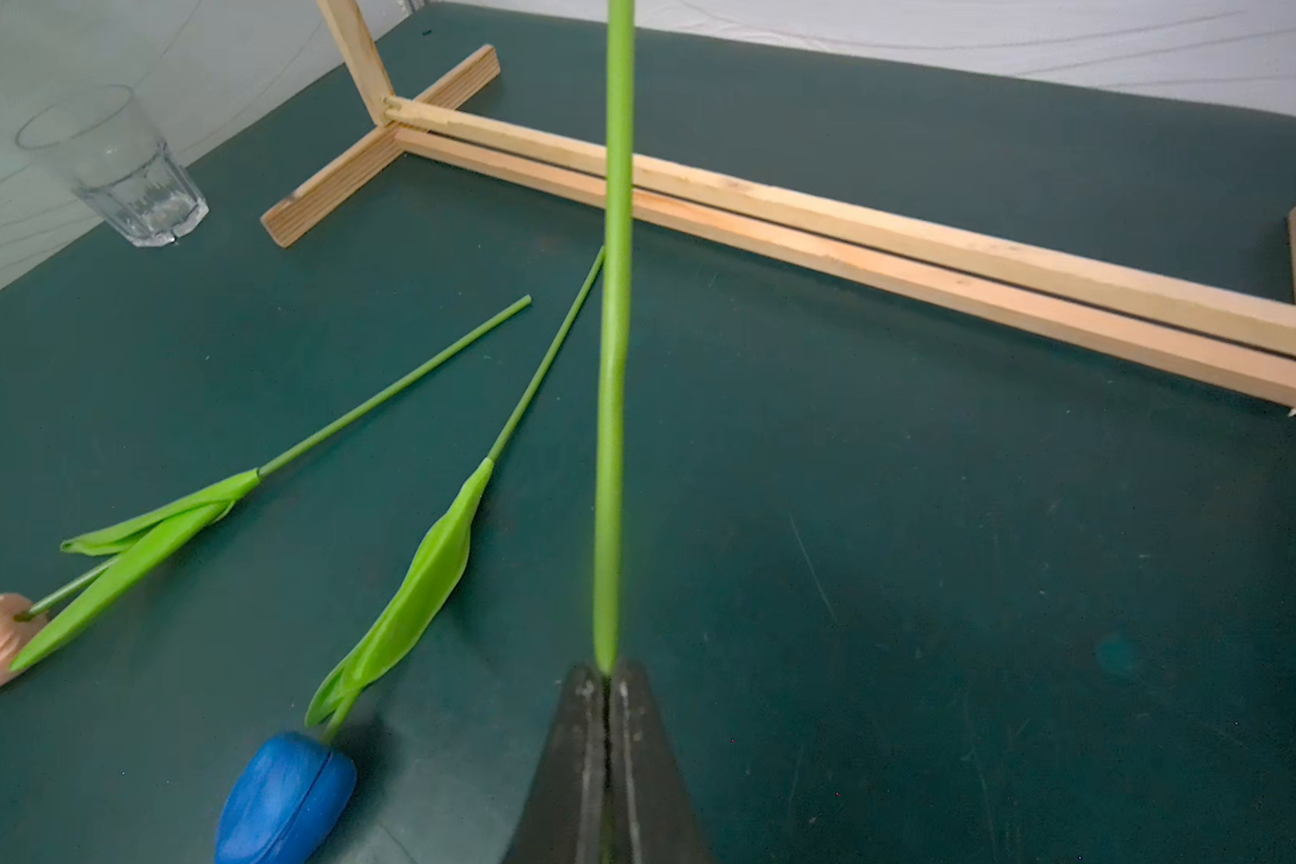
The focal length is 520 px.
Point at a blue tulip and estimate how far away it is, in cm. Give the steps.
Pixel: (290, 795)
Edge pixels: (232, 789), (326, 836)
Size in the image = sqrt((326 - 232)**2 + (836 - 789)**2) = 105 px
Physical size ~ 3.5 cm
Distance = focal length * physical size / size in the image = 520 * 3.5 / 105 = 17.3 cm
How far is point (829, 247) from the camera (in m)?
0.308
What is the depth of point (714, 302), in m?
0.322
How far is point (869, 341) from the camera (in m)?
0.290
